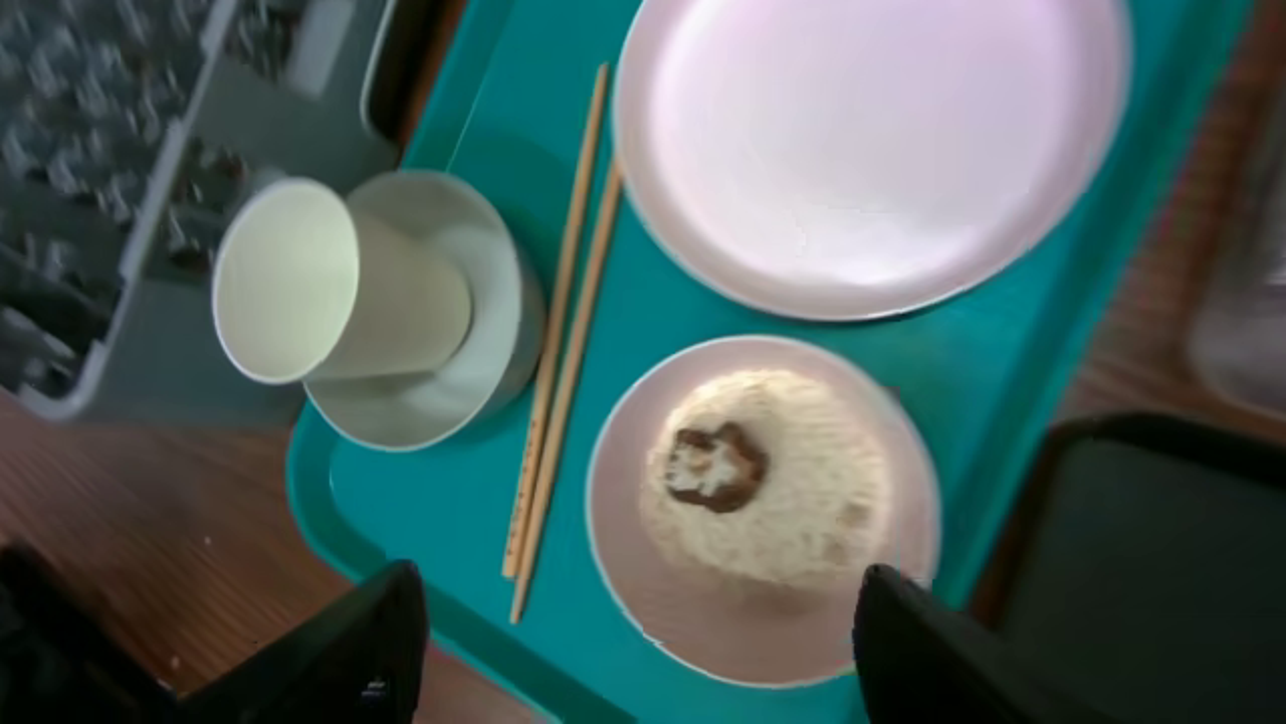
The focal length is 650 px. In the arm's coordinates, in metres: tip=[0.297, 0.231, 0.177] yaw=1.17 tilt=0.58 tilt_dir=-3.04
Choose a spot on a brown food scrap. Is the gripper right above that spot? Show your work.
Brown food scrap: pixel (716, 463)
Where the gripper would land: (762, 483)
Gap right in the image ≈ -0.017 m
Gap up in the image ≈ 0.007 m
Image right, in the arm's axes = (cos(yaw), sin(yaw)) = (cos(1.17), sin(1.17)) = (0.390, 0.921)
Image up, in the arm's axes = (-sin(yaw), cos(yaw)) = (-0.921, 0.390)
Move = gap right * image right + gap up * image up = -0.017 * (0.390, 0.921) + 0.007 * (-0.921, 0.390) = (-0.013, -0.013) m
Goal = tip + move = (0.297, 0.231) + (-0.013, -0.013) = (0.284, 0.218) m
Length of the move = sqrt((-0.013)^2 + (-0.013)^2) = 0.018 m
Lined up (within 0.02 m)? 0.018 < 0.02, so yes
